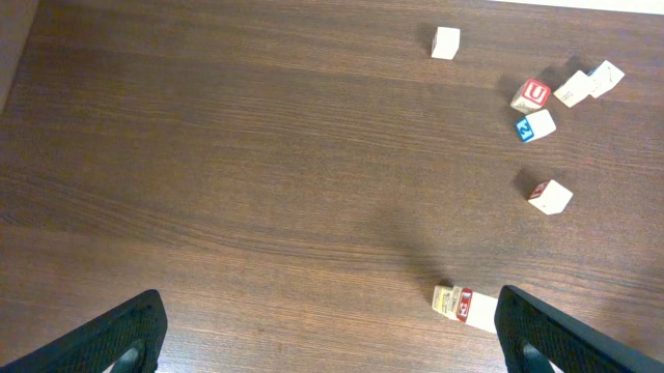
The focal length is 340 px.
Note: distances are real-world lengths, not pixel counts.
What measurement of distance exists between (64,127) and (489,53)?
0.63 m

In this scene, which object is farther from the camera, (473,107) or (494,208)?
(473,107)

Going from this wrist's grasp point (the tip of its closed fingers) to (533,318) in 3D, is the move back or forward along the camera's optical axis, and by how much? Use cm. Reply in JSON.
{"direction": "back", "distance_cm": 1.7}

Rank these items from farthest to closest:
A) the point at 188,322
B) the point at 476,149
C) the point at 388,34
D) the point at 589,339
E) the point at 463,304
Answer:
1. the point at 388,34
2. the point at 476,149
3. the point at 188,322
4. the point at 463,304
5. the point at 589,339

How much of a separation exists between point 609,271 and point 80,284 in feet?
2.26

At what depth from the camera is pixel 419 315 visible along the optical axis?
0.42 m

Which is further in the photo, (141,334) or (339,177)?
(339,177)

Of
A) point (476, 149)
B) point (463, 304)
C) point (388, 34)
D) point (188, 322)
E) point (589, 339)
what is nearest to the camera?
point (589, 339)

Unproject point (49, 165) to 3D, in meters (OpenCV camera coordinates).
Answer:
(-0.407, -0.032, 0.476)

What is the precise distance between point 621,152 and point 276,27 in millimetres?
525

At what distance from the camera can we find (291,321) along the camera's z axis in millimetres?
426

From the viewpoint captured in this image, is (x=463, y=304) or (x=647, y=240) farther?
(x=647, y=240)

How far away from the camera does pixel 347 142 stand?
1.546ft

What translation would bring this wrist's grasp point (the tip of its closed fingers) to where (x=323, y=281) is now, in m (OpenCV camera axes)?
(-0.013, 0.087, 0.339)

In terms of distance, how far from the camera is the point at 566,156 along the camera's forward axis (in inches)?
18.06

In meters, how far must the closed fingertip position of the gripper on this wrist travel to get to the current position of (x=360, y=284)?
0.35

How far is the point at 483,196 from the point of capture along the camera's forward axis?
451 mm

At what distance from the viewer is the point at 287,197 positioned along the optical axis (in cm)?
45.7

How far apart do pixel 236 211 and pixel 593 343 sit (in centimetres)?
43.2

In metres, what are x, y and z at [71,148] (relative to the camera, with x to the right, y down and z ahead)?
(-0.379, -0.056, 0.481)

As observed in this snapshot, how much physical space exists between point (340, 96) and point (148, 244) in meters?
0.33

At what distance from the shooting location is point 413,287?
43.0 cm

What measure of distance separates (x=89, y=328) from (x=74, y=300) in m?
0.48

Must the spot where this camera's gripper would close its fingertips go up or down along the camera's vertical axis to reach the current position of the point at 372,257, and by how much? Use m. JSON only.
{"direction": "down", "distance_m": 0.058}

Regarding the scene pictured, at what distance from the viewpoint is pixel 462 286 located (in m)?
0.43

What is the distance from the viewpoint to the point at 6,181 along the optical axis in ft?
1.55

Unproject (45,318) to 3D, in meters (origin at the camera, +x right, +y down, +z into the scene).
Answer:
(-0.375, 0.171, 0.433)
